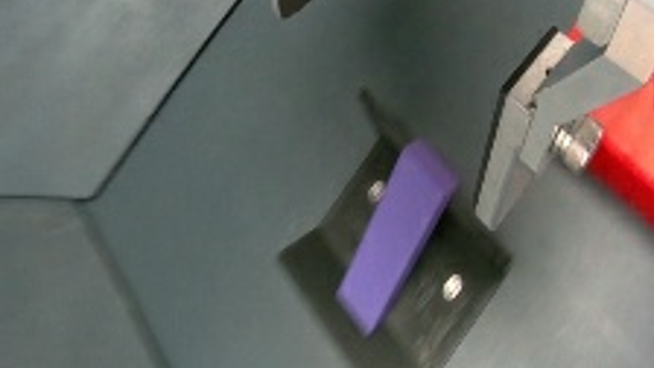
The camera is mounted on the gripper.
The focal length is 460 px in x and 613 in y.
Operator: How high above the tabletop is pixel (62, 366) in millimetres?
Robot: approximately 46 millimetres
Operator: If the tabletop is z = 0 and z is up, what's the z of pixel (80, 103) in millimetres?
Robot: approximately 40 millimetres
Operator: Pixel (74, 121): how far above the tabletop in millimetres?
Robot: approximately 37 millimetres
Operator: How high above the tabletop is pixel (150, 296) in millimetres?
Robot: approximately 0 millimetres
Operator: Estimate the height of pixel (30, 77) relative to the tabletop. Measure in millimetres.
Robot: approximately 64 millimetres
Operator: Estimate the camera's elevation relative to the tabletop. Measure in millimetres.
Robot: approximately 336 millimetres
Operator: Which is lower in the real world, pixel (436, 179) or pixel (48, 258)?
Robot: pixel (48, 258)
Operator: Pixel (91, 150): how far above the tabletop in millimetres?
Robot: approximately 22 millimetres
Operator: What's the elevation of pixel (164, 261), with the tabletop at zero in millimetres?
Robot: approximately 0 millimetres
